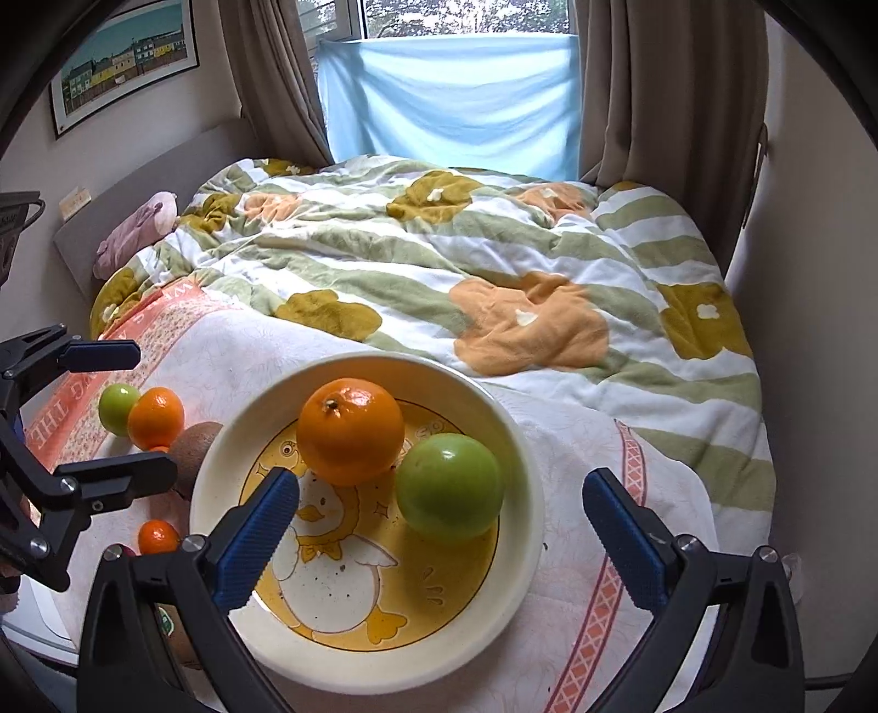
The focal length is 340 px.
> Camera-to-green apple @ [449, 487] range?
Roughly 13.6 cm.
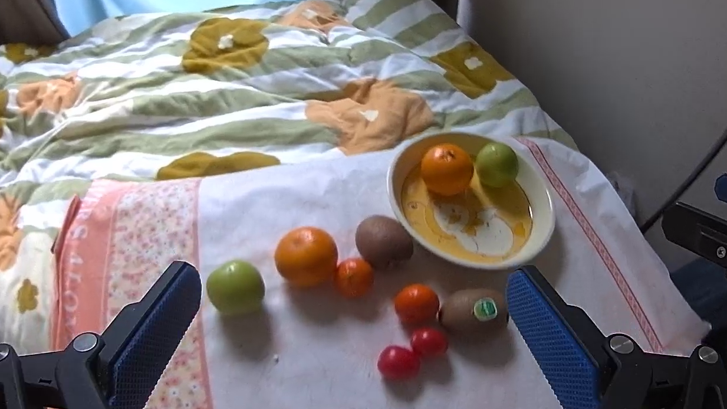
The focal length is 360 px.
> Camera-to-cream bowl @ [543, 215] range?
Roughly 37.7 cm.
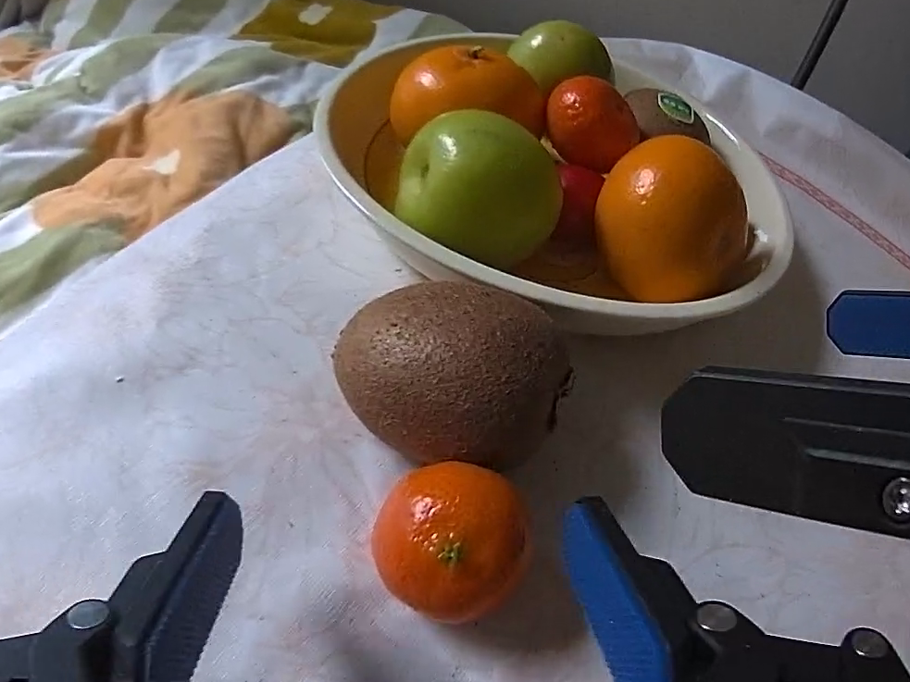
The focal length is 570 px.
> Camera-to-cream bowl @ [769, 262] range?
Roughly 17.2 cm.
